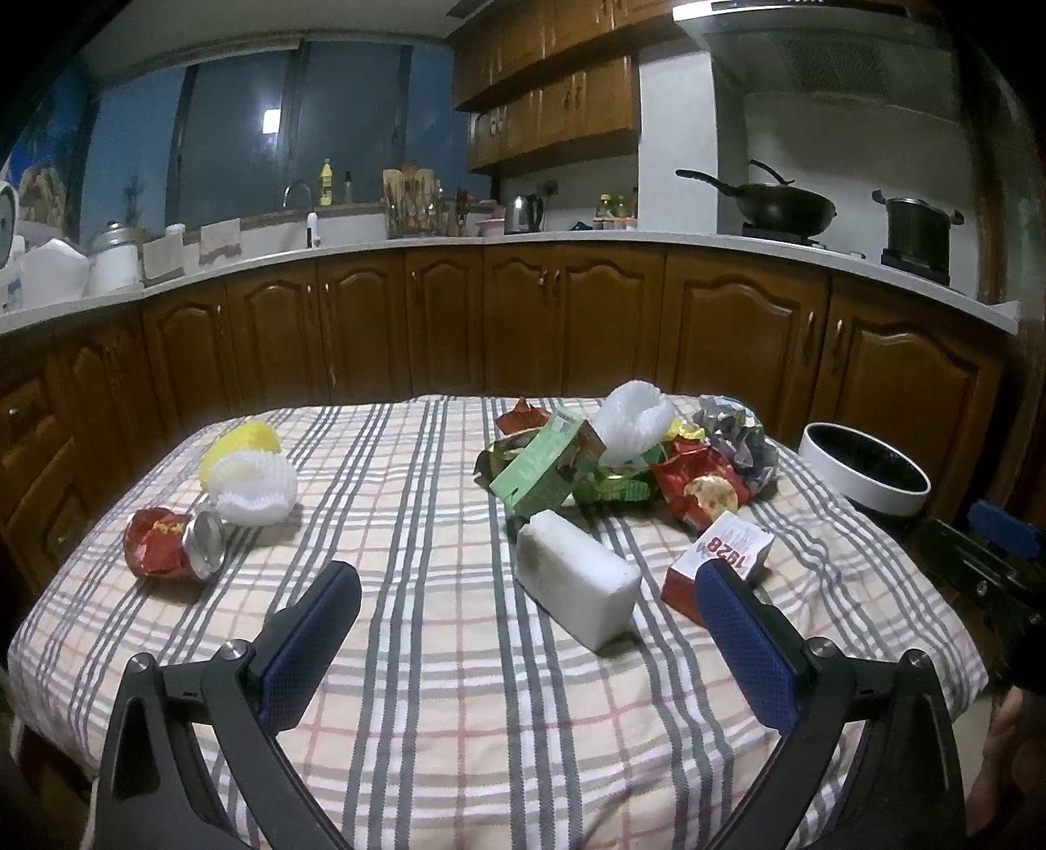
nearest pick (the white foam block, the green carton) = The white foam block
